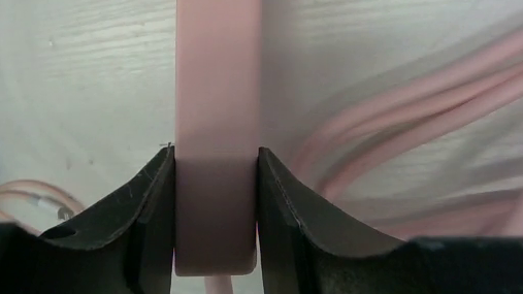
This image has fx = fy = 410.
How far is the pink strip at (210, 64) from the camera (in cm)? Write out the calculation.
Physical span ≈ 2.5 cm
Edge pixels: (177, 64), (259, 66)
Apparent span = sqrt((259 - 177)^2 + (66 - 64)^2) = 82 px
Depth = focal length * physical span / apparent span = 410 * 2.5 / 82 = 12.5 cm
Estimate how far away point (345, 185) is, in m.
0.177
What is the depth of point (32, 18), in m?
0.215
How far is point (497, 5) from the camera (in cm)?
15.0
